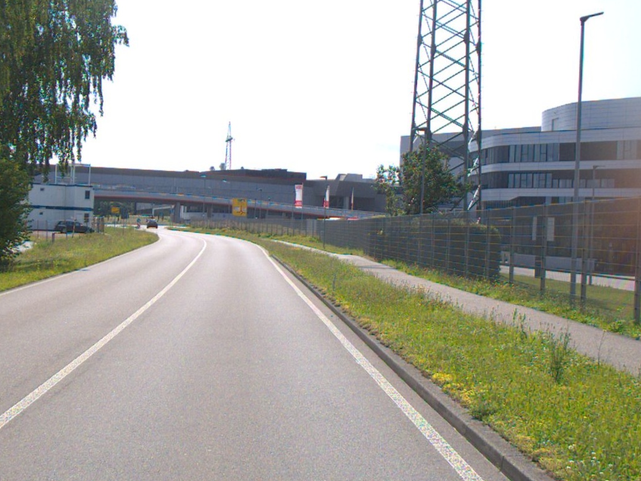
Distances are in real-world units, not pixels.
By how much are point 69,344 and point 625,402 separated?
7050 millimetres

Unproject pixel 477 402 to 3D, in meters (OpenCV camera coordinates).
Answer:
(1.21, 1.19, 7.95)

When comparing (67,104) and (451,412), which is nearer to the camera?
(451,412)

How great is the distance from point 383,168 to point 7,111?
19.9 meters

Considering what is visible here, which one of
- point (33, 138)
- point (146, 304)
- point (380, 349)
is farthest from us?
point (33, 138)

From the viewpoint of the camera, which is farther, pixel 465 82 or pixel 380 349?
pixel 465 82

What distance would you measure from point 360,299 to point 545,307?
3.97 m

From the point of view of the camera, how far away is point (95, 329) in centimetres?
1435

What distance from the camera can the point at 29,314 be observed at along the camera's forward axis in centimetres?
1664

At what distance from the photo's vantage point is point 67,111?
132 ft

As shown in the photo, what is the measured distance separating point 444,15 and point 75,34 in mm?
35193

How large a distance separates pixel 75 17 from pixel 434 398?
30980mm

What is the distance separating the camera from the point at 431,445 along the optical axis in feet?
23.3

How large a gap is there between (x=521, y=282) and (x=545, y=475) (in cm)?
1664

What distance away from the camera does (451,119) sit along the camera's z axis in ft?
202

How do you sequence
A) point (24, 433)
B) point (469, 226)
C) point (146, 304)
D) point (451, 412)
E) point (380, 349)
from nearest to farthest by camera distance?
point (24, 433) < point (451, 412) < point (380, 349) < point (146, 304) < point (469, 226)

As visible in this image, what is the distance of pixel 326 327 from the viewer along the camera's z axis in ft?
49.2

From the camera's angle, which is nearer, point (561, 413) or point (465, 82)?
point (561, 413)

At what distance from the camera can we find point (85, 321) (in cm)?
1539

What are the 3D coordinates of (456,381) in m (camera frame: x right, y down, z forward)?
(1.20, 1.20, 9.14)

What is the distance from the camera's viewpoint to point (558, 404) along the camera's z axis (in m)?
7.38

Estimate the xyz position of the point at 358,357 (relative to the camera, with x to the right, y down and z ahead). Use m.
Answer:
(0.43, 1.27, 11.65)

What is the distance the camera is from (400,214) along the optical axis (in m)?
41.1
